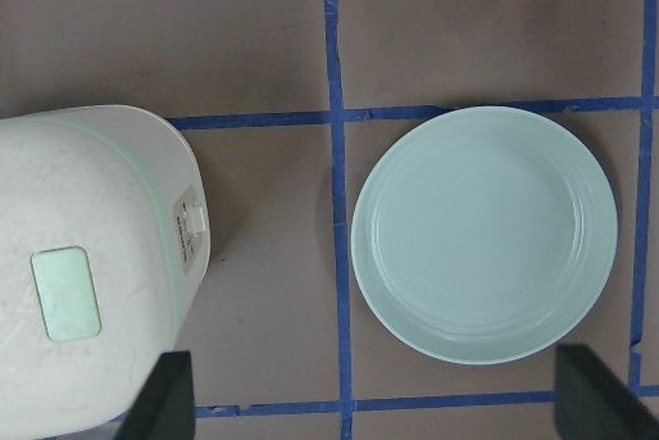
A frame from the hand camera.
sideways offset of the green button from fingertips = left: 5.4 inches
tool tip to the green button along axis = 4.6 inches
